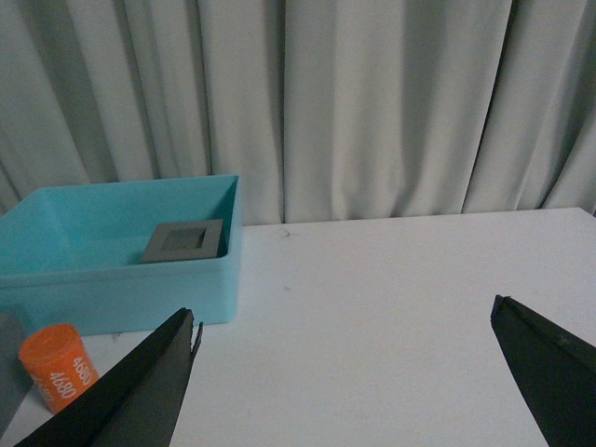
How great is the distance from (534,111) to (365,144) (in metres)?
0.257

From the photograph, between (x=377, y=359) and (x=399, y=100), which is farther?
(x=399, y=100)

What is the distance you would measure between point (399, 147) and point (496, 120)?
0.489ft

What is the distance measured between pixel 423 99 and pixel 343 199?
20.6 centimetres

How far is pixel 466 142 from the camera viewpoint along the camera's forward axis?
58.7 cm

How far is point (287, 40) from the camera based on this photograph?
493 mm

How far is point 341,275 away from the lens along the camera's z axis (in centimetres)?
54.1

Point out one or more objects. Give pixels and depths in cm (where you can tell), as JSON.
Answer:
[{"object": "box", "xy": [120, 289]}, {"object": "cylinder", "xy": [59, 378], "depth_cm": 33.1}, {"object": "square-hole cube", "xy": [184, 240], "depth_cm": 47.9}]

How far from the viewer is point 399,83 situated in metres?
0.546

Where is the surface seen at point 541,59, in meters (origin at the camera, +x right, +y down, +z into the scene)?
(0.341, -0.237, 0.515)

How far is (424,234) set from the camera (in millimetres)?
628

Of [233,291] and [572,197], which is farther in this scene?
[572,197]

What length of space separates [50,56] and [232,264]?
402 millimetres

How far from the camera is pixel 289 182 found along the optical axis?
61.9cm

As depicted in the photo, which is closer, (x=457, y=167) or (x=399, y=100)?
(x=399, y=100)

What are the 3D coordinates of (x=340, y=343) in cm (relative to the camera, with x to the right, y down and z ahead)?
(4.9, 13.5, 43.4)

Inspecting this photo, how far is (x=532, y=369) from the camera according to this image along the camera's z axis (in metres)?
0.085

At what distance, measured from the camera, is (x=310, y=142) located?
0.573 metres
